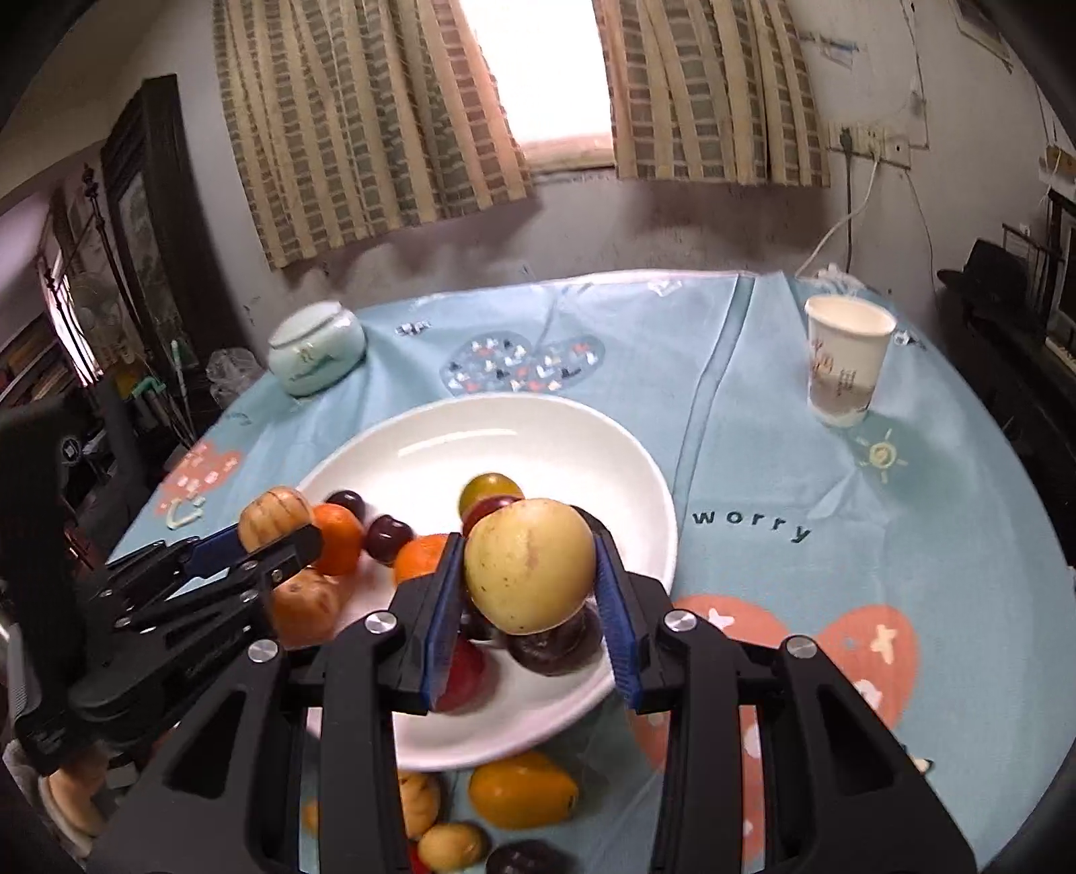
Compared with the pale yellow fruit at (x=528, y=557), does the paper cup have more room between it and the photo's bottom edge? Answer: yes
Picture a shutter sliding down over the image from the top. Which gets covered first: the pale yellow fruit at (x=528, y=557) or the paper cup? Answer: the paper cup
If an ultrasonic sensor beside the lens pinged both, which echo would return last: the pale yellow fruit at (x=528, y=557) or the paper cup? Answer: the paper cup
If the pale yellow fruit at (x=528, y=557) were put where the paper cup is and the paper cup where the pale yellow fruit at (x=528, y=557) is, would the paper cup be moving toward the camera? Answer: yes
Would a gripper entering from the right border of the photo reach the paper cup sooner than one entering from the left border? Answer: yes
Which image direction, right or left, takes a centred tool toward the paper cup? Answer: right
